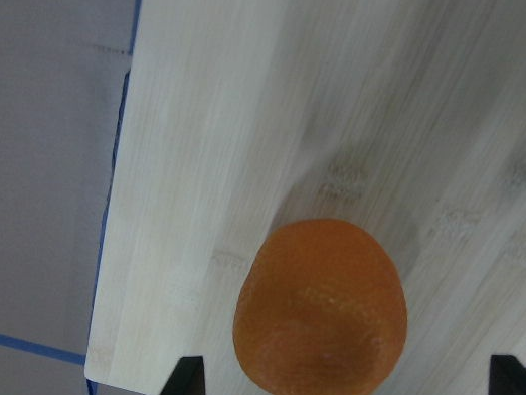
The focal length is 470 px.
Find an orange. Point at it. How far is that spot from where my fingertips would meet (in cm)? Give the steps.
Where the fingertips would meet: at (342, 368), depth ≈ 16.0 cm
Orange: at (320, 327), depth ≈ 16.0 cm
Ahead = object depth - fingertip depth = 16.0 - 16.0 = 0.0 cm
Right of the fingertips ≈ -0.8 cm
Down from the fingertips ≈ -1.4 cm
Distance = √(ahead² + right² + down²) = √(0.0² + (-0.8)² + (-1.4)²) = 1.6 cm
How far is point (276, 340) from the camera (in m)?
0.164
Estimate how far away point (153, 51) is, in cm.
18.0
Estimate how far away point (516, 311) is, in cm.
24.1
